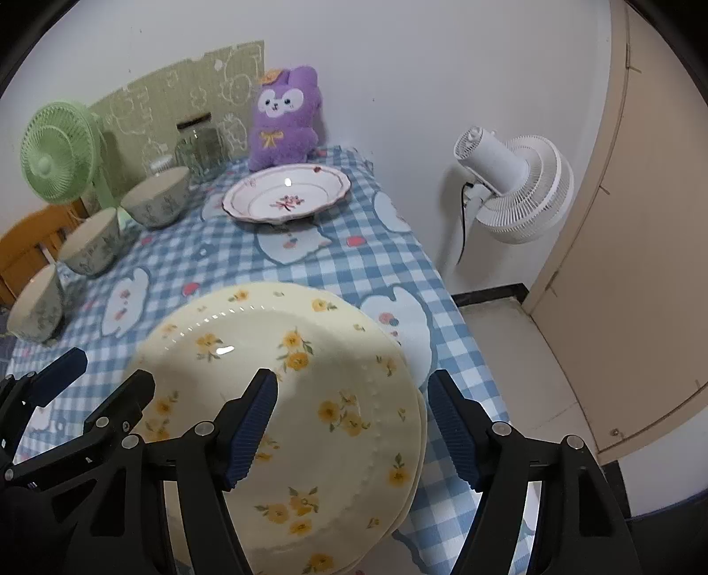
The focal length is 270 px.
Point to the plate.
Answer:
(283, 398)

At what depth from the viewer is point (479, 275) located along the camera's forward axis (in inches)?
41.71

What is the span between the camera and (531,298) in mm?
1111

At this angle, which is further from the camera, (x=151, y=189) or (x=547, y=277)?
(x=547, y=277)

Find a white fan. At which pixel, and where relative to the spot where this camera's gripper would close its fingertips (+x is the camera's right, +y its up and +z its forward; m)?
[513,188], offset (0.354, 0.290, 0.353)

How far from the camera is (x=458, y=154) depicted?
49.1cm

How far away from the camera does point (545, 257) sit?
1052 mm

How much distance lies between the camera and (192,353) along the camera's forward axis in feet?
0.562

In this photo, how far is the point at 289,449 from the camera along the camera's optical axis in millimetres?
150

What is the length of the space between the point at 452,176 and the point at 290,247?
0.591 m

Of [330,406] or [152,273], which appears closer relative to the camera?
[330,406]

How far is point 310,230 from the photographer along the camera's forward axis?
324mm

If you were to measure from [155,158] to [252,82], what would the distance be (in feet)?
0.921

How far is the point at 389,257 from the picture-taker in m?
0.287

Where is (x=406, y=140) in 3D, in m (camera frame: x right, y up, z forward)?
(0.135, 0.402, 0.574)

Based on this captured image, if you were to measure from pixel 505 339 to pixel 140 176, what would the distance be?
142.7 cm

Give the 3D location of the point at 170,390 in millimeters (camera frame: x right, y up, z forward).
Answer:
(-127, -60, 154)

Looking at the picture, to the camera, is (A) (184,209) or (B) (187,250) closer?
(B) (187,250)

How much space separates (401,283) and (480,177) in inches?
16.26
